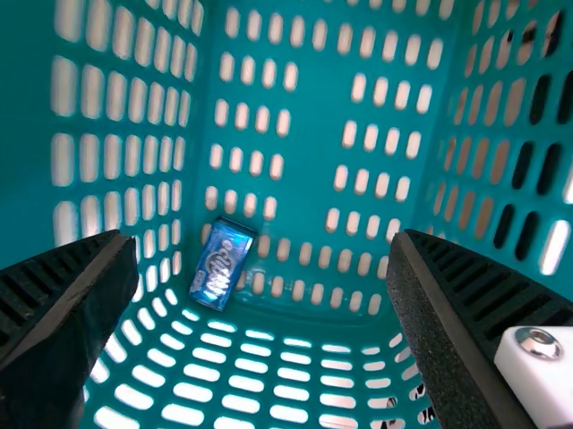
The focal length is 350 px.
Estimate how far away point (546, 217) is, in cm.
15.6
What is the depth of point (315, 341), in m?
0.307
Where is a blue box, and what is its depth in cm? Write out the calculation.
Pixel: (221, 264)
Edges: (202, 304), (237, 223)
Span in the image = √((237 - 202)² + (304 - 223)²) = 88 px
True span ≈ 8.0 cm
Depth = focal length × true span / span in the image = 350 × 8.0 / 88 = 31.8 cm
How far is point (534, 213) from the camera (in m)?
0.163
